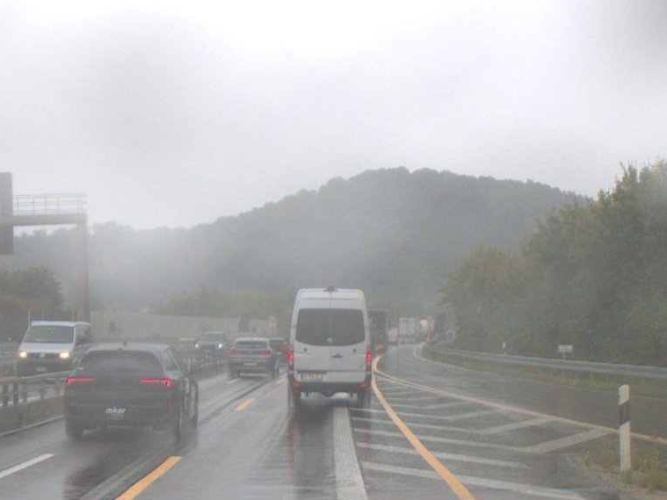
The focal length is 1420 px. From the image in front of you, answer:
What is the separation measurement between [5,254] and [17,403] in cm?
5563

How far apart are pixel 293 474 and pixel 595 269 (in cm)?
3167

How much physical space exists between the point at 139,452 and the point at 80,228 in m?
56.6

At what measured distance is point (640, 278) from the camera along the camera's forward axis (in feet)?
180

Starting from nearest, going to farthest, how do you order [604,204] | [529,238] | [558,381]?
[558,381] < [604,204] < [529,238]

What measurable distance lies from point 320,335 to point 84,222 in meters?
45.8

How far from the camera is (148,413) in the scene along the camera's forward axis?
20.5 m

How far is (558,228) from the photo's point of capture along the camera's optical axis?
68.3 meters

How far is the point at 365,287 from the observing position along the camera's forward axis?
32479 millimetres

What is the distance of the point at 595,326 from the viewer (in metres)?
62.8

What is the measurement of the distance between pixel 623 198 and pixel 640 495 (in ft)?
141

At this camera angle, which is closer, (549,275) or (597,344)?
(597,344)

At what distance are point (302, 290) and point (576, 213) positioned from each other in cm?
3674

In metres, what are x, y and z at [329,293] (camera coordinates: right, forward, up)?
(-0.11, 32.31, -0.93)

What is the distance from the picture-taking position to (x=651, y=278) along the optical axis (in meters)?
54.6

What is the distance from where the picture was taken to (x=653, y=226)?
171ft

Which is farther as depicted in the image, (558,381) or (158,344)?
(558,381)

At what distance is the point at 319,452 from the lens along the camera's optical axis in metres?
32.0

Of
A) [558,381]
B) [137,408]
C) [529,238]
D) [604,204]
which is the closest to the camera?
[137,408]

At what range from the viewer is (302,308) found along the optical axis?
3229cm

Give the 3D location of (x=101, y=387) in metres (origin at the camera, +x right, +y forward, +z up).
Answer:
(-3.38, 20.60, -1.92)

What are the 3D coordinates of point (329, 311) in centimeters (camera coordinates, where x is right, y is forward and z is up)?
(-10, 3219, -134)

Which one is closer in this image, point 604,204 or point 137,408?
point 137,408
